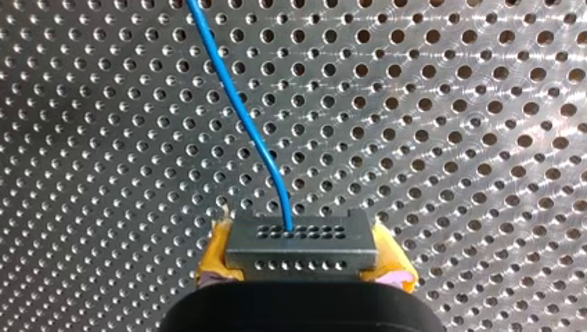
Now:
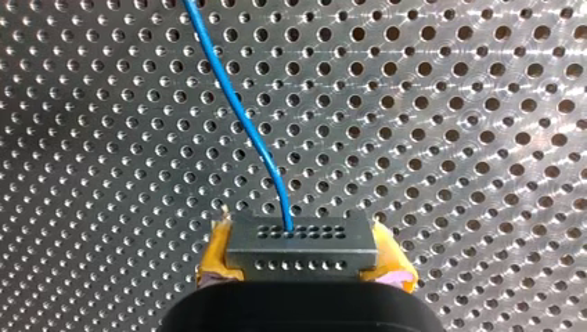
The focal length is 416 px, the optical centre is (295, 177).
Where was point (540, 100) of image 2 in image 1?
[543, 103]
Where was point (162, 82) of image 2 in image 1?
[169, 81]
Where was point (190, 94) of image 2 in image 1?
[196, 93]
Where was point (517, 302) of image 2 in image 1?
[516, 300]
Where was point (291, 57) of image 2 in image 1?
[297, 58]
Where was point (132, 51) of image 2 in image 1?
[138, 50]
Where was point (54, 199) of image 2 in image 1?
[60, 195]
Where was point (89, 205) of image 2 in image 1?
[95, 201]
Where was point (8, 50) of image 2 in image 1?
[16, 47]
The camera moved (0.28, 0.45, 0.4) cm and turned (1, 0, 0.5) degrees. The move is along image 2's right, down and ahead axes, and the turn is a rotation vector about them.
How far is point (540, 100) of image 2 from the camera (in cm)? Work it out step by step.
Match in image 1: (543, 103)
Lens distortion: small
Corrected for the turn = (543, 103) rotated by (-1, 0, -0.5) degrees = (542, 108)
Shift in y = 108 - 100 = 8 px, too small to triangulate
Depth ≈ 24.2 cm
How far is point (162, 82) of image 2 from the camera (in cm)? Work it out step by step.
Match in image 1: (169, 81)
Lens distortion: small
Corrected for the turn = (169, 81) rotated by (-1, 0, -0.5) degrees = (169, 90)
Shift in y = 90 - 82 = 8 px, too small to triangulate
Depth ≈ 28.9 cm
